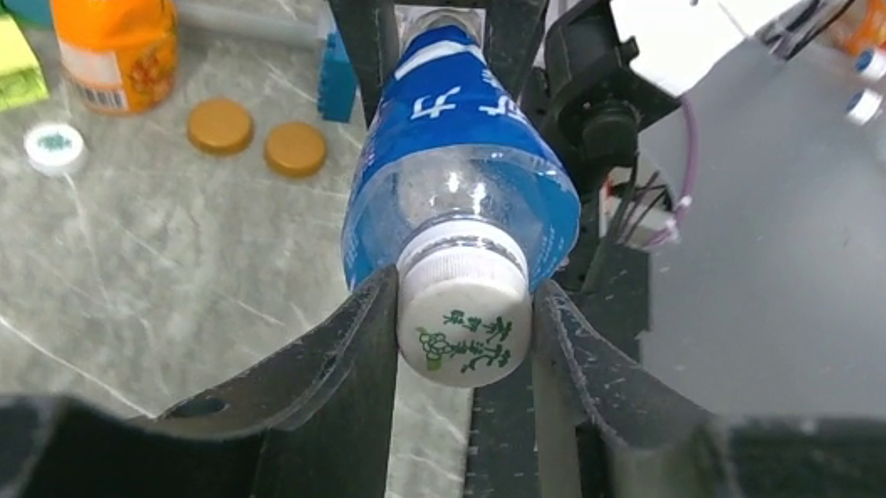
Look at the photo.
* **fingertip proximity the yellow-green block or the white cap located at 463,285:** white cap
